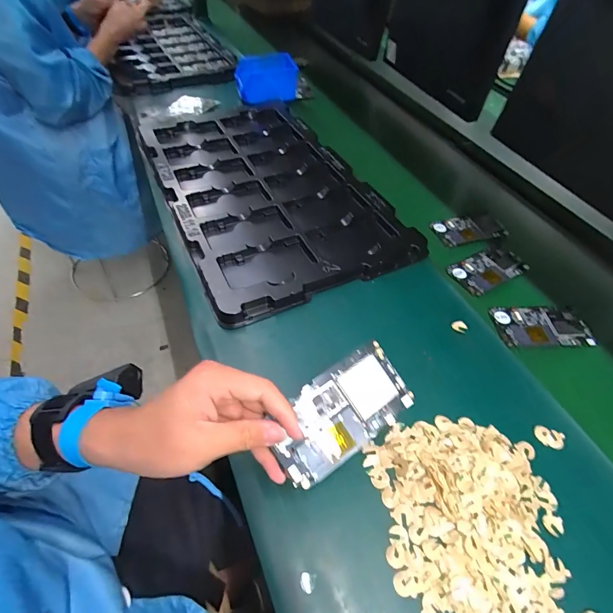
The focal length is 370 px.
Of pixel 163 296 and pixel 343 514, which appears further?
pixel 163 296

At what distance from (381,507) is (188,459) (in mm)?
192

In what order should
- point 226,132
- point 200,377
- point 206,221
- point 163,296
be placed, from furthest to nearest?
point 163,296, point 226,132, point 206,221, point 200,377

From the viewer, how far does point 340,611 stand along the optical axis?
0.300 meters

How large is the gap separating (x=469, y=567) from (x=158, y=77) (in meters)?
1.138

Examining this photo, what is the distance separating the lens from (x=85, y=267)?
139.1cm

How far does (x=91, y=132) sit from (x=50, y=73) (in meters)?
0.154

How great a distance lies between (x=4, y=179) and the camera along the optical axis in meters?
1.039

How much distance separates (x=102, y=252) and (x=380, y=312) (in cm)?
107.6

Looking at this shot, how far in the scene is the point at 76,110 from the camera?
863 millimetres

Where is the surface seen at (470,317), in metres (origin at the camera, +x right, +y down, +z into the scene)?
(0.211, 0.014, 0.472)

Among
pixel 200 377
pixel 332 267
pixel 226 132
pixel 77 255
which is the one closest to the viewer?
pixel 200 377

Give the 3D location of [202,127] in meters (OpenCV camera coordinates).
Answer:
(-0.215, -0.370, 0.758)

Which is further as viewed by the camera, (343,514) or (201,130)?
(201,130)

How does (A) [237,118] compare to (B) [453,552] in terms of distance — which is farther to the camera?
(A) [237,118]

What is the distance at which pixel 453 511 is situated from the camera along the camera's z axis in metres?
0.340

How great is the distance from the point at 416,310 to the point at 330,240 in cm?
16.9

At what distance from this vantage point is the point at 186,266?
54.7cm

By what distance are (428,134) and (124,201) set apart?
87.8 cm

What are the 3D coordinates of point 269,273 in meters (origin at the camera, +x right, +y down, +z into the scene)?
(-0.051, -0.046, 0.510)

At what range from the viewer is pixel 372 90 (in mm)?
854

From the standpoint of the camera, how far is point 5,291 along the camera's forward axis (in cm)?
141.7

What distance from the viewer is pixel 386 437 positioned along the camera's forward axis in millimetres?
386
